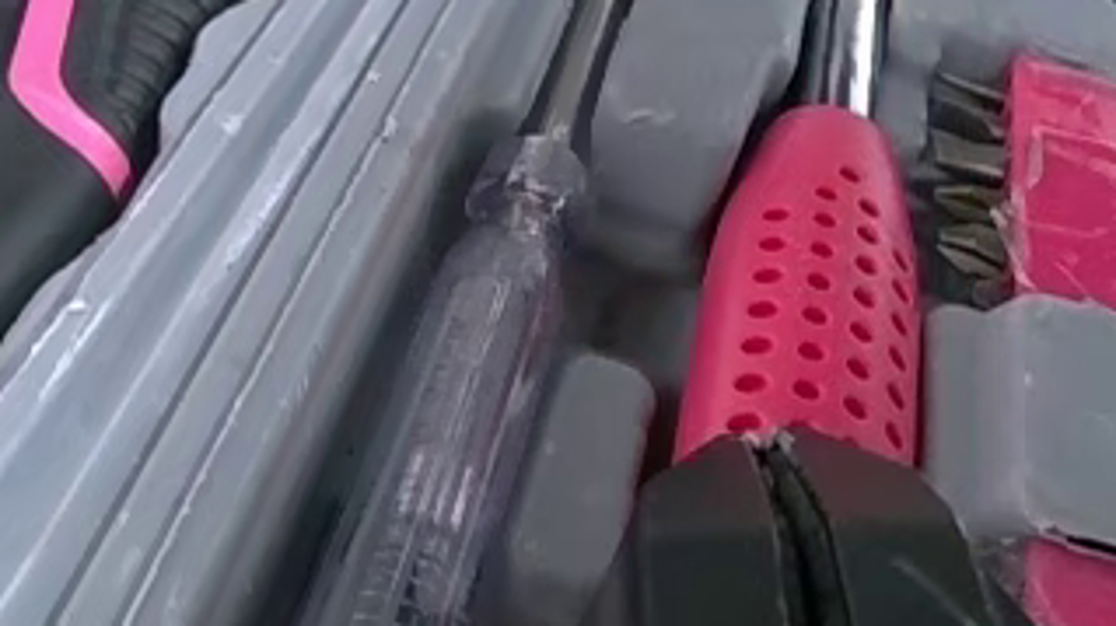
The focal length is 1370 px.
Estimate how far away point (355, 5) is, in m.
0.13
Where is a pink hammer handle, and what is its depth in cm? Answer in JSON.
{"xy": [813, 260], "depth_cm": 12.7}
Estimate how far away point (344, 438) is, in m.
0.11
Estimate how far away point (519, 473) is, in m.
0.11
